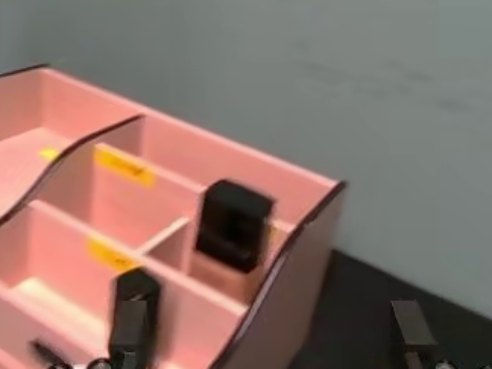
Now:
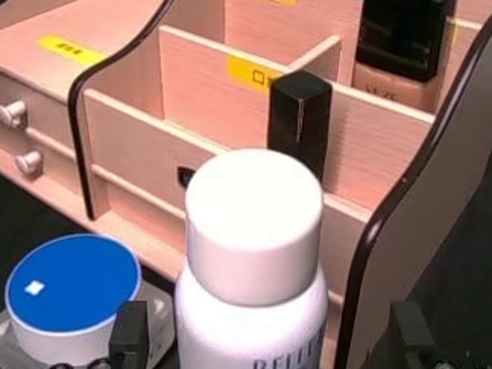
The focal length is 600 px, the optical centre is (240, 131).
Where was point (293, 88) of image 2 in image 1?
[129, 285]
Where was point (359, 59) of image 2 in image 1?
[198, 248]
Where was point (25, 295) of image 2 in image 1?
out of view
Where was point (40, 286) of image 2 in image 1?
out of view
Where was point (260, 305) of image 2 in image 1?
out of view
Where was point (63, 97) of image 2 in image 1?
out of view
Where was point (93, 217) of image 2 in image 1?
out of view
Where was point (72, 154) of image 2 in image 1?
out of view
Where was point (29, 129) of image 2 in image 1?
out of view
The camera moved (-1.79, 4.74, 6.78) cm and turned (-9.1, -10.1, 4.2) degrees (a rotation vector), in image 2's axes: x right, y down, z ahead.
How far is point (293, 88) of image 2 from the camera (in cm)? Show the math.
In image 1: (129, 285)
Lens distortion: small
With the camera's turn undone = (129, 285) rotated by (9.1, 10.1, -4.2) degrees = (245, 188)
Parallax in y = 188 - 88 = 100 px
Pixels from centre = 188 - 131 = 57 px
Depth = (focal length × move down - pixels from centre × move ahead) / parallax = (600 × 4.74 - 57 × 6.78) / 100 = (2844 - 386.46) / 100 = 2457.54 / 100 = 24.6 cm
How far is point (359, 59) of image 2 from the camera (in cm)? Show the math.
In image 1: (198, 248)
Lens distortion: small
With the camera's turn undone = (198, 248) rotated by (9.1, 10.1, -4.2) degrees = (309, 150)
Parallax in y = 150 - 59 = 91 px
Pixels from centre = 150 - 131 = 19 px
Depth = (focal length × move down - pixels from centre × move ahead) / parallax = (600 × 4.74 - 19 × 6.78) / 91 = (2844 - 128.82) / 91 = 2715.18 / 91 = 29.8 cm
